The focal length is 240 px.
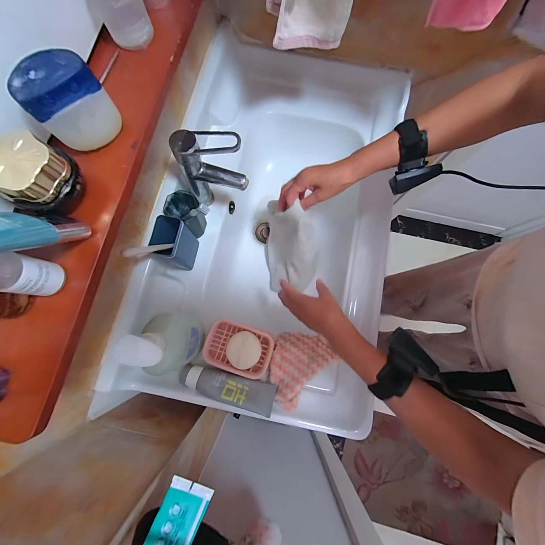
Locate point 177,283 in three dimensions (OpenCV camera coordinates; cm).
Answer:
(-19.5, 2.2, 48.7)

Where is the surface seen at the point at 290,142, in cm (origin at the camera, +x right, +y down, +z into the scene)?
(4.6, -33.5, 61.3)

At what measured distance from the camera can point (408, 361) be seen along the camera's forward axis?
0.339 m

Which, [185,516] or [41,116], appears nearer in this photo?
[41,116]

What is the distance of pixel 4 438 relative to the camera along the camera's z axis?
18.2 centimetres

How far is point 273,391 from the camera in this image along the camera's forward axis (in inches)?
17.03

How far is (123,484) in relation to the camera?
0.977 ft

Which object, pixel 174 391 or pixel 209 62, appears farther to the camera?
pixel 209 62

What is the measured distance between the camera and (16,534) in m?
0.212

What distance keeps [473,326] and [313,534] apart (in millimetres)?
677

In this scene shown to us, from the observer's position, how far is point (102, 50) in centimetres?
25.3

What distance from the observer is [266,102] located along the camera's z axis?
1.929 ft

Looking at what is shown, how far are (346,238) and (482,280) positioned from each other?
291 millimetres

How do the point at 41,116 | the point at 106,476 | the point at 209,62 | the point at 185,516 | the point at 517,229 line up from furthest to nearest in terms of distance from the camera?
the point at 517,229 > the point at 209,62 > the point at 106,476 > the point at 185,516 > the point at 41,116

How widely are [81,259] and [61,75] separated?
0.141 meters

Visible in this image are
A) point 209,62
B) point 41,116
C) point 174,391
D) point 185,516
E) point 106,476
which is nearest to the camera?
point 41,116

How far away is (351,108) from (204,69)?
36.0 centimetres

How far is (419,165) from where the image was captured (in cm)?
36.7

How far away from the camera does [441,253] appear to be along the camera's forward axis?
1258 mm

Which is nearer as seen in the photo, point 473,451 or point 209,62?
point 473,451

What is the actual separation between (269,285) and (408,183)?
0.368 meters

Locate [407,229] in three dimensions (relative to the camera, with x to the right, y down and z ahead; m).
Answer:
(0.765, -0.241, 1.348)

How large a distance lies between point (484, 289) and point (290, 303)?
1.020 feet
